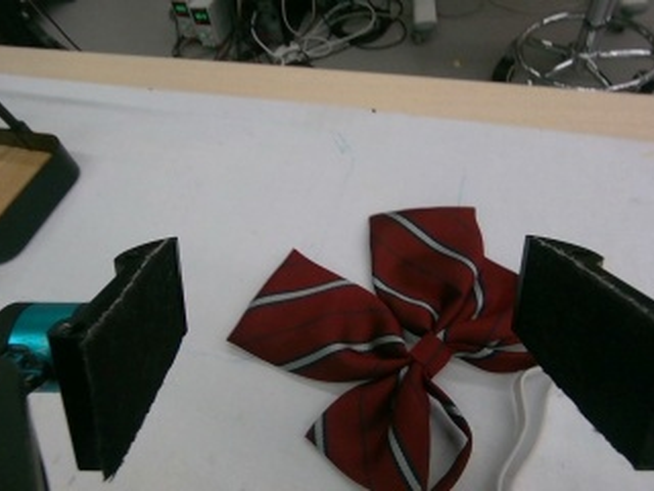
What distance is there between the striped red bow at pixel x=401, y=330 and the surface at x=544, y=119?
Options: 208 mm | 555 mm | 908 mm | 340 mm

208 mm

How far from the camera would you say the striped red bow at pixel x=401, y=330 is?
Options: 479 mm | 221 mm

221 mm

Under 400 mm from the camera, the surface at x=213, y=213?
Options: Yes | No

Yes

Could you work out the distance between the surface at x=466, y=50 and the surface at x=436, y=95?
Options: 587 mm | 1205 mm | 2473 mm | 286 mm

1205 mm

